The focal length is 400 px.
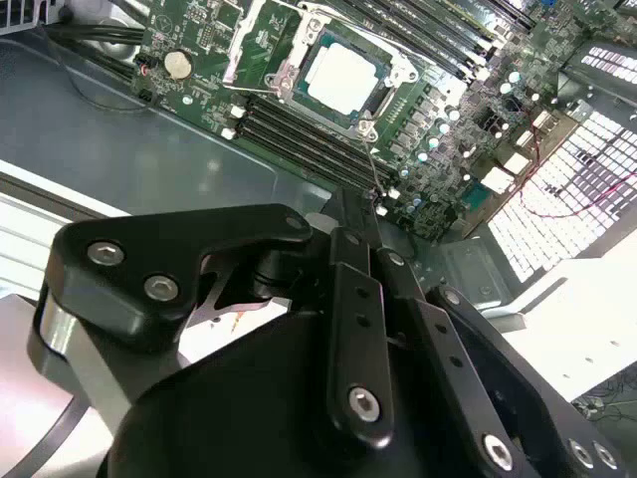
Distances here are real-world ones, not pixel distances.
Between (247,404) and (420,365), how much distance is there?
0.133 ft

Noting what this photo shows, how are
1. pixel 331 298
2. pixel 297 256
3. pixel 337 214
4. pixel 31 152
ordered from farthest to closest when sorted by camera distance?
pixel 31 152 > pixel 337 214 > pixel 297 256 > pixel 331 298

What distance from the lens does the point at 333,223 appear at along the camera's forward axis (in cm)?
14.1

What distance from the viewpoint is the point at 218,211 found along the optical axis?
10.1 cm

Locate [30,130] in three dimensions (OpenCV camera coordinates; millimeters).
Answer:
(-159, -59, 216)

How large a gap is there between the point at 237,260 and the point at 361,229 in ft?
0.172

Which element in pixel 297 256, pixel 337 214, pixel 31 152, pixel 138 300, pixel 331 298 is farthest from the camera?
pixel 31 152

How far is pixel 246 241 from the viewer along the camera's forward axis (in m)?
0.097

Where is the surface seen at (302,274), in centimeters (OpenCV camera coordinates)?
(-0.4, 1.1, 11.3)

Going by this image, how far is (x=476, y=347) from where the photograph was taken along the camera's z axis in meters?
0.106

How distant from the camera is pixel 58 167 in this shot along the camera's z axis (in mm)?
225

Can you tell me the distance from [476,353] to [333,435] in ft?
0.202

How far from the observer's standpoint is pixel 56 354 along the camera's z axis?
77 mm

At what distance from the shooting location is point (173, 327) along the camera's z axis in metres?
0.070

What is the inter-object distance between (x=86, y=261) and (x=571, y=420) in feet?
0.347

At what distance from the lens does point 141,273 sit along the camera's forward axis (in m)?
0.072

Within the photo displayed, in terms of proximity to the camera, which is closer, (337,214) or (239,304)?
(239,304)

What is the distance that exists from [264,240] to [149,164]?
160mm

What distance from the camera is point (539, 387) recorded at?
9.3 cm

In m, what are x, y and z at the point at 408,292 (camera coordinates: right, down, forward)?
(0.026, 0.016, 0.111)

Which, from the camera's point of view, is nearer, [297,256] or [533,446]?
[533,446]

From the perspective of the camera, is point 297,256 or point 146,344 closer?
point 146,344

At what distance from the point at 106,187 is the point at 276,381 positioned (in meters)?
0.208
